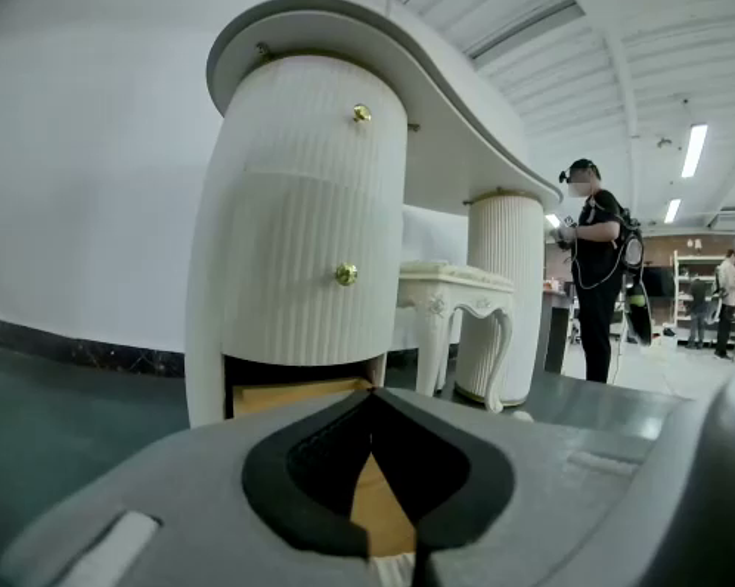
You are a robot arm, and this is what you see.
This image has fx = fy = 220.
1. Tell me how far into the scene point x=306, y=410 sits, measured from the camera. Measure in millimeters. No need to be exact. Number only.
82
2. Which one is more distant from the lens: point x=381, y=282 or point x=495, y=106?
point x=495, y=106
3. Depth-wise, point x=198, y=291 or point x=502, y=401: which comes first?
point x=198, y=291
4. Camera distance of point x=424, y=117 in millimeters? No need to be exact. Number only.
390
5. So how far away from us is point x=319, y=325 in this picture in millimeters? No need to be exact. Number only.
254
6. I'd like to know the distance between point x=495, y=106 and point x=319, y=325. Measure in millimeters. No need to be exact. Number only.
2638
